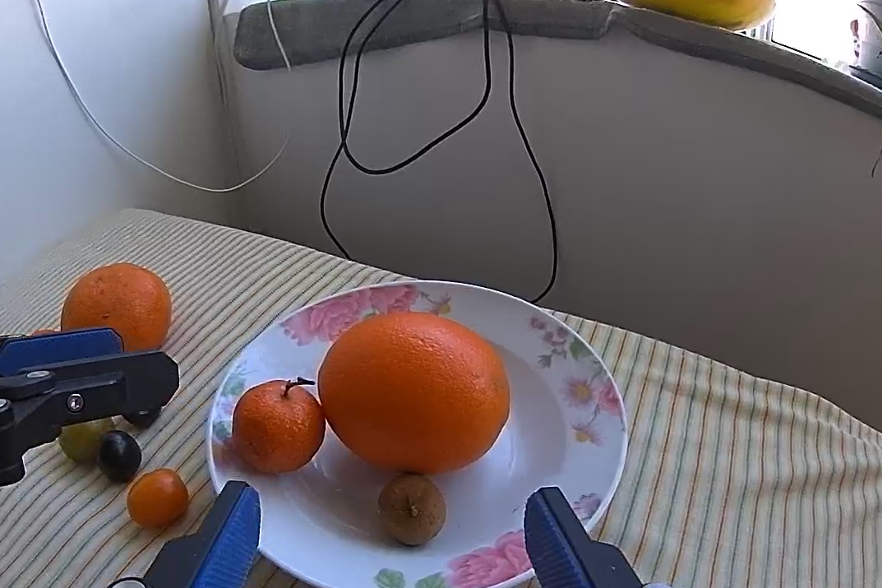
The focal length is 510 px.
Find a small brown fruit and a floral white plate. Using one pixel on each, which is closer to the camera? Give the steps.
Small brown fruit: pixel (414, 511), depth ≈ 17.3 cm
Floral white plate: pixel (565, 432), depth ≈ 20.3 cm
Compare the depths: 17.3 < 20.3
Closer to the camera: small brown fruit
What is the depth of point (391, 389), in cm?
17.7
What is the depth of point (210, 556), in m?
0.09
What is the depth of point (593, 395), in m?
0.21
